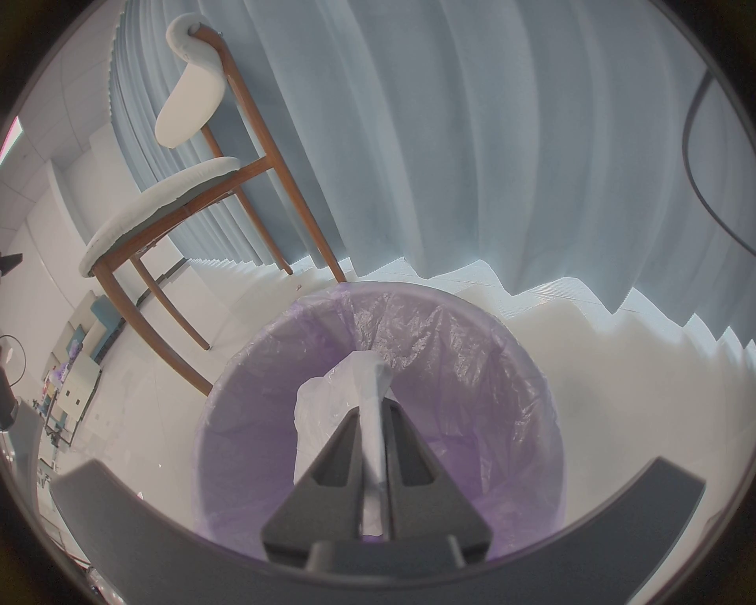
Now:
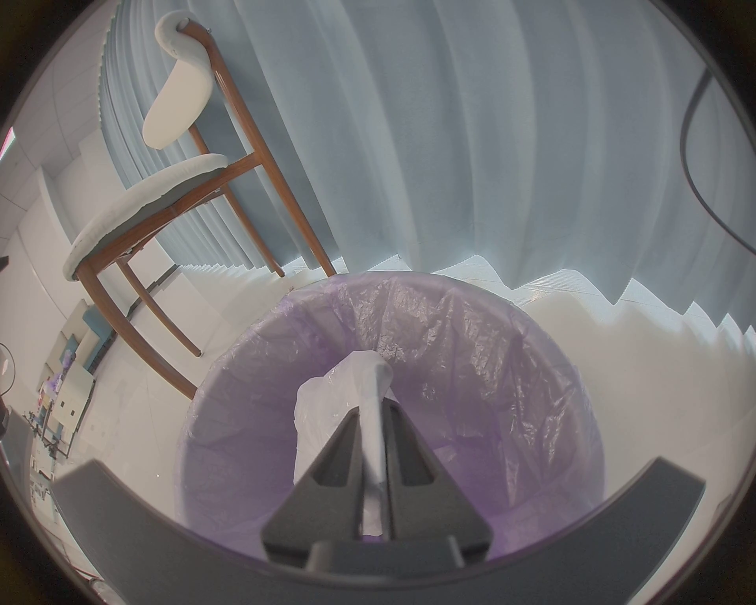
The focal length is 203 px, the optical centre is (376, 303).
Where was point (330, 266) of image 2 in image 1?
[337, 266]
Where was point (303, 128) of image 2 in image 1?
[314, 133]
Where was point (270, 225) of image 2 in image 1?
[280, 225]
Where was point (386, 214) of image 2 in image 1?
[393, 218]
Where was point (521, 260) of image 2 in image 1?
[521, 268]
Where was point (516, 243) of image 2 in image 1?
[517, 251]
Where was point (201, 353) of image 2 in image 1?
[210, 347]
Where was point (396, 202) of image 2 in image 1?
[402, 208]
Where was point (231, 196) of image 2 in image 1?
[242, 195]
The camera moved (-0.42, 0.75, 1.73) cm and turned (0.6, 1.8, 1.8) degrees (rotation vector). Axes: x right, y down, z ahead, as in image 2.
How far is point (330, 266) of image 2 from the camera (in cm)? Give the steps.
Match in image 1: (337, 266)
Lens distortion: small
Corrected for the turn = (337, 266) rotated by (-0.6, -1.8, -1.8) degrees = (329, 269)
Shift in y = 269 - 266 = 3 px, too small to triangulate
Estimated depth: about 54.3 cm
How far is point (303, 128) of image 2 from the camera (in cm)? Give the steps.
Match in image 1: (314, 133)
Lens distortion: too large to triangulate
Estimated depth: about 31.5 cm
